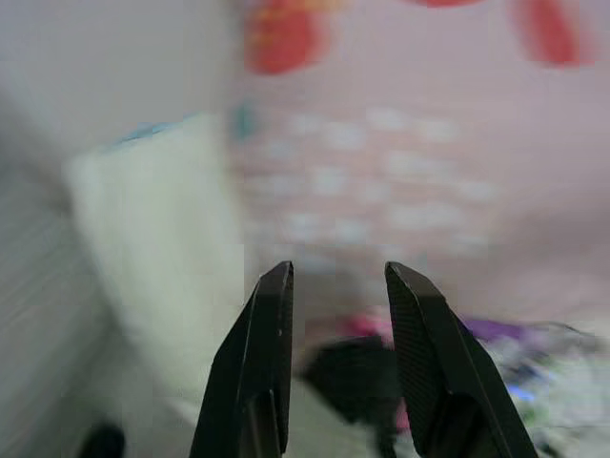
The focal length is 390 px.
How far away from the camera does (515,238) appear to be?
0.564 ft

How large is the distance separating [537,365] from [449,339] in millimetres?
194

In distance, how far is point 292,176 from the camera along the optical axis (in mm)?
177

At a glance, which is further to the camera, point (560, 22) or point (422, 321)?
point (560, 22)

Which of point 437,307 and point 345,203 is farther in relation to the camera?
point 345,203

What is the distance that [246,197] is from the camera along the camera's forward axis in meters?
0.191

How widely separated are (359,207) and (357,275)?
3.1cm

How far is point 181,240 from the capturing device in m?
0.244

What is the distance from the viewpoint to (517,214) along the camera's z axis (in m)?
0.170

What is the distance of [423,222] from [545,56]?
0.309 feet

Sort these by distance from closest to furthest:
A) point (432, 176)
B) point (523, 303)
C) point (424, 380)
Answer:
1. point (424, 380)
2. point (432, 176)
3. point (523, 303)

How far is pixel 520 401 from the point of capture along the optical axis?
236mm

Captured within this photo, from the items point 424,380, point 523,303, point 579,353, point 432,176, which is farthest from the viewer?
point 579,353

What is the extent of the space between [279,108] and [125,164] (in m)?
0.125

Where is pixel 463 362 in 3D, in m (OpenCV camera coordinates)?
(0.030, 0.027, 0.073)

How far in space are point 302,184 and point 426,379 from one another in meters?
0.111

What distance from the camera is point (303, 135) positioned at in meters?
0.177

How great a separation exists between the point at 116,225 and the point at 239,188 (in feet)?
0.324

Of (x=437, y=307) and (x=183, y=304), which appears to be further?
(x=183, y=304)

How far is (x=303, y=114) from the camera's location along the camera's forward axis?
0.179m

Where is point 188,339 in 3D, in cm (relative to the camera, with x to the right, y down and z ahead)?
(-7.1, 7.0, 23.3)

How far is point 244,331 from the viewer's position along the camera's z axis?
80mm

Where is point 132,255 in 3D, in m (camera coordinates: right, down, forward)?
(-0.107, 0.020, 0.239)
